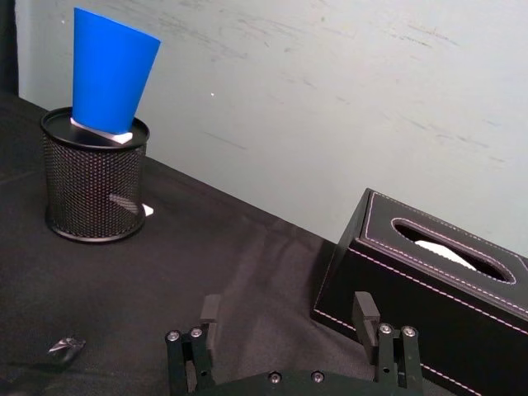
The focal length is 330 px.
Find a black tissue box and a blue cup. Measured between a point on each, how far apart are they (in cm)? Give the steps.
Black tissue box: pixel (428, 280), depth: about 24.3 cm
Blue cup: pixel (109, 70), depth: about 23.7 cm
Offset in the image plane: about 28.4 cm
Depth offset = 24.3 - 23.7 = 0.6 cm
Straight-line distance = sqrt(offset in the image plane^2 + depth offset^2) = sqrt(28.4^2 + 0.6^2) = 28.4 cm
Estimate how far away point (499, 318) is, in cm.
23.5
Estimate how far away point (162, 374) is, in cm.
21.2
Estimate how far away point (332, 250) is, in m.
0.400
